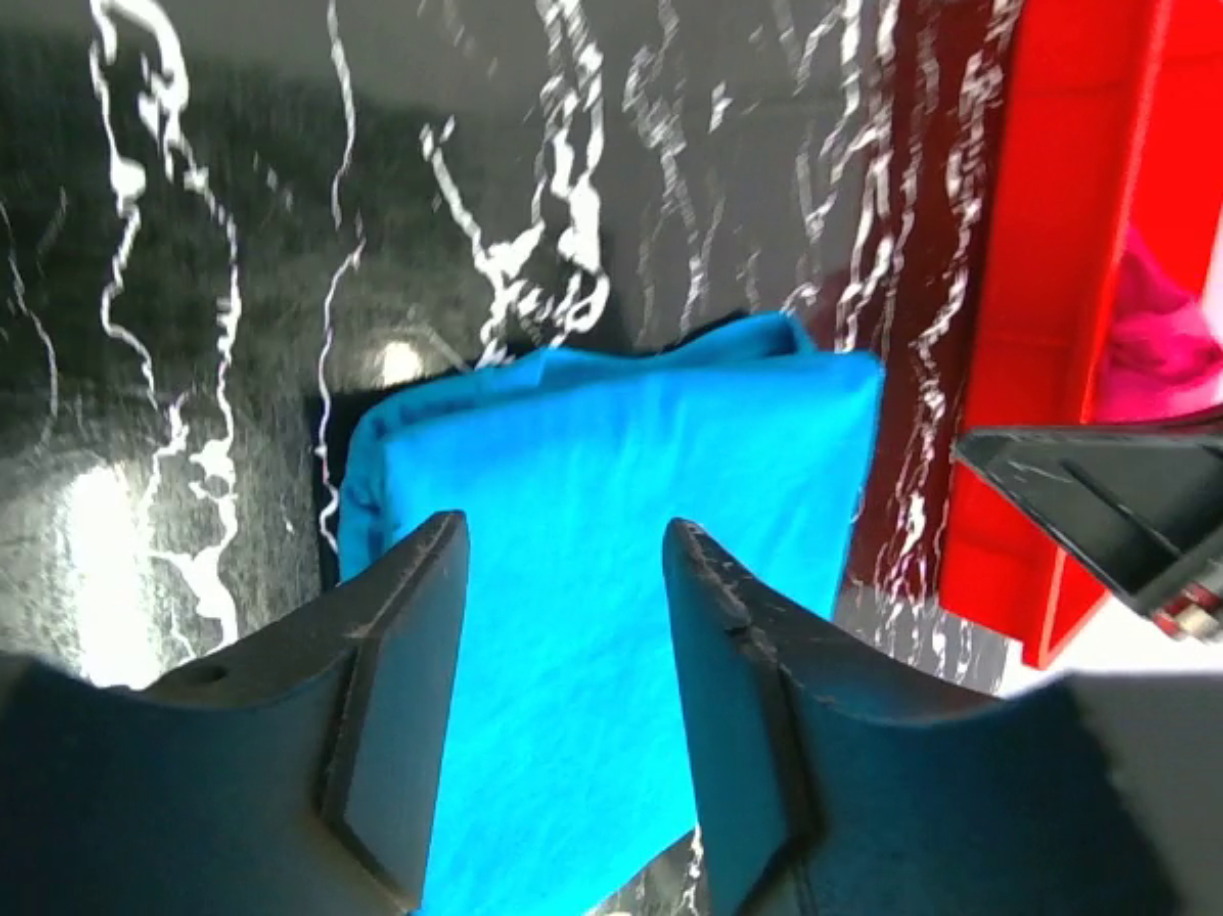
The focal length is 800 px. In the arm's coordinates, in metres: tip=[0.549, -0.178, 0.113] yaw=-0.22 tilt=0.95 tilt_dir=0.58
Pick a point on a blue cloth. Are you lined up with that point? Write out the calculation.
Blue cloth: at (569, 454)
Spot straight below the gripper: (311, 435)
Error right in the picture ≈ 0.065 m
Error up in the picture ≈ -0.010 m
Picture right, in the arm's axes = (cos(yaw), sin(yaw)) = (cos(-0.22), sin(-0.22)) = (0.976, -0.218)
Picture up, in the arm's axes = (-sin(yaw), cos(yaw)) = (0.218, 0.976)
Move = error right × picture right + error up × picture up = 0.065 × (0.976, -0.218) + (-0.010) × (0.218, 0.976) = (0.061, -0.024) m
Goal = tip + move = (0.549, -0.178) + (0.061, -0.024) = (0.610, -0.202) m
Distance to move = √(0.061² + (-0.024)²) = 0.066 m
Lined up (within 0.02 m)? 0.066 ≥ 0.02, so no
